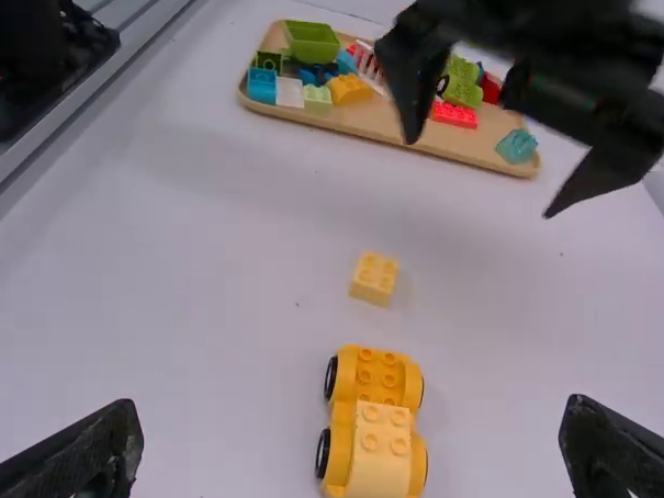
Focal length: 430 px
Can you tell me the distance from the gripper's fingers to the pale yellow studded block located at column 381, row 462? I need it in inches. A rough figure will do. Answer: It's 6in.
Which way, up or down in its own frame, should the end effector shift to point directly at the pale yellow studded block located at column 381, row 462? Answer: You'd move down.
